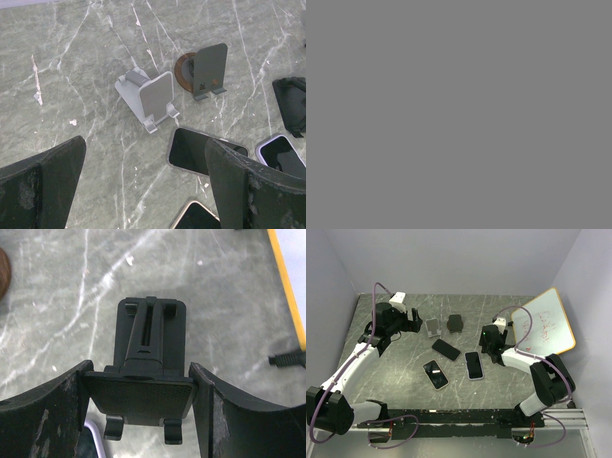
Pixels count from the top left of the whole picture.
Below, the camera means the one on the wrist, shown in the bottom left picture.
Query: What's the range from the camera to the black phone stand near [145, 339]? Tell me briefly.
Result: Maybe 16.1 cm.
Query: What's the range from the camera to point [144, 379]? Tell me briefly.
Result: Maybe 12.0 cm.
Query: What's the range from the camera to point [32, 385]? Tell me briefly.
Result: Maybe 21.2 cm.
